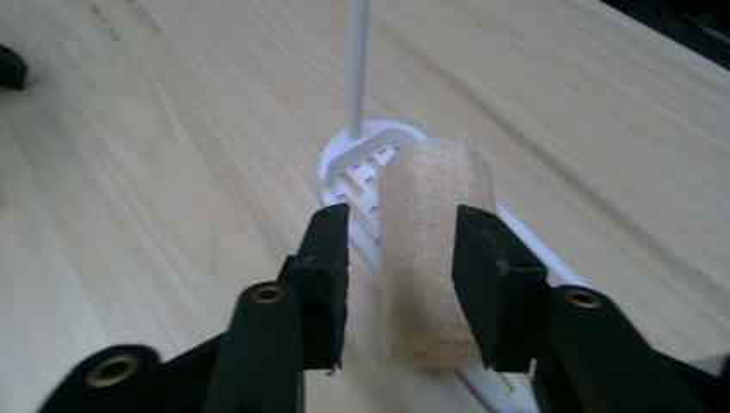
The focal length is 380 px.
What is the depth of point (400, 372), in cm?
15.4
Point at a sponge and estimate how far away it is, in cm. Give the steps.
Location: (434, 178)
Opposite edges: (437, 140), (437, 369)
Apparent size = 369 − 140 = 229 px
Physical size ≈ 9.4 cm
Distance = focal length × physical size / apparent size = 380 × 9.4 / 229 = 15.6 cm
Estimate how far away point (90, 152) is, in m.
0.203
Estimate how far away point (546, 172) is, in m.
0.212
